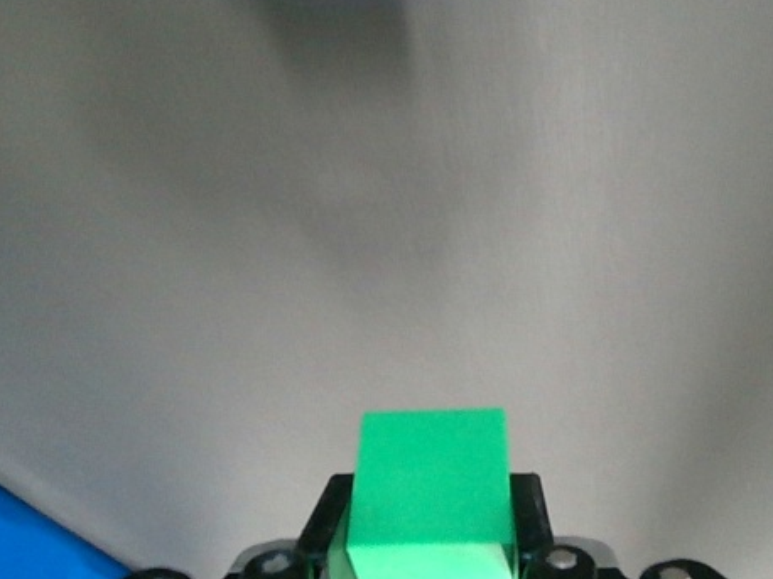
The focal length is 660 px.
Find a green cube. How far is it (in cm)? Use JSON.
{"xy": [429, 546], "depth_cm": 13.1}
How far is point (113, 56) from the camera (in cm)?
19.4
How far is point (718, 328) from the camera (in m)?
0.299
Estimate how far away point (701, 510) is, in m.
0.448
